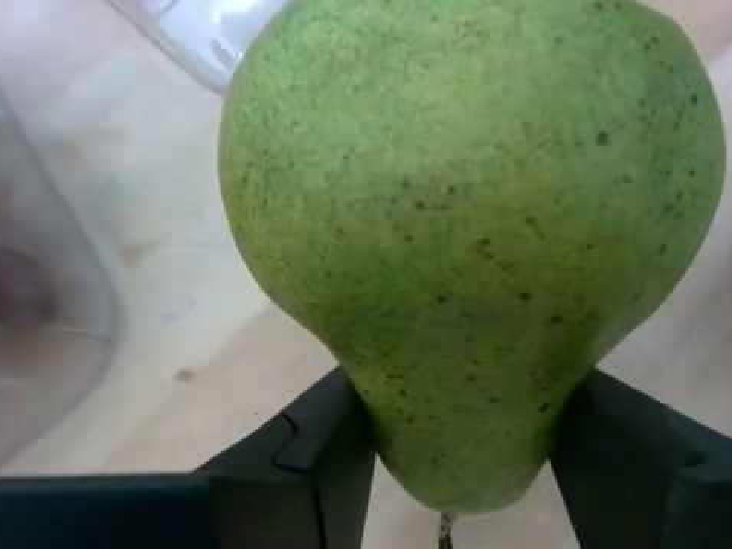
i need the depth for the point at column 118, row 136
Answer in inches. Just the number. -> 8.1
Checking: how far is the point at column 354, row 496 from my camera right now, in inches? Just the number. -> 3.1
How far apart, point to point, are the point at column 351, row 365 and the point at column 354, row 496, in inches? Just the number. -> 0.8
